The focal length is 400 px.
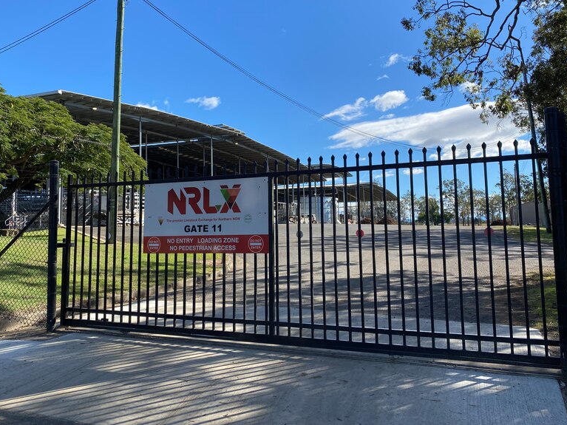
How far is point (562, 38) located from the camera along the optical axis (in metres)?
9.34

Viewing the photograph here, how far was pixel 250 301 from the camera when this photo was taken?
24.7 ft

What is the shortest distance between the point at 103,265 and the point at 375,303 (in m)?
7.64

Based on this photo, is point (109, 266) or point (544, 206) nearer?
point (109, 266)

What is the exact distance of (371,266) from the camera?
465 inches

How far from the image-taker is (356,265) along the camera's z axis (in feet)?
39.4

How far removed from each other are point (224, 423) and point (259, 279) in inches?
268

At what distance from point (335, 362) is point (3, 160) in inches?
644

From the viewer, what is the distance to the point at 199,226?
5.32 m

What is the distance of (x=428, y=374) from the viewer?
3.99 m

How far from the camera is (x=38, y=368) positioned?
14.2ft

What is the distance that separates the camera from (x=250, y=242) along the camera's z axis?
501 centimetres

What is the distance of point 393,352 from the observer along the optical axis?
439 cm

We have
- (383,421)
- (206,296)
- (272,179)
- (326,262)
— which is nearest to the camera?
(383,421)

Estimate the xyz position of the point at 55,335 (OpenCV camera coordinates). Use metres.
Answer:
(-3.15, 1.71, 5.54)

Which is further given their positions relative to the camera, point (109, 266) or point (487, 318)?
point (109, 266)

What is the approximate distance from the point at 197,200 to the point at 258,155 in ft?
125

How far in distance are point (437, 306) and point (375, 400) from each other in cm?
379

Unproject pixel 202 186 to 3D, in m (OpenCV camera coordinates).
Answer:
(-1.08, -0.34, 5.34)

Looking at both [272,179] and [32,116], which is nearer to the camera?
[272,179]

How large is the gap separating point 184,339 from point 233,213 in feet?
5.92

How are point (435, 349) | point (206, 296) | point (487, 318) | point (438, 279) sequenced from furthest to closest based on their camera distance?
point (438, 279) → point (206, 296) → point (487, 318) → point (435, 349)

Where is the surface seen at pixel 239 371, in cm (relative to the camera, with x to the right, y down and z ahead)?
(-45, 165, 418)
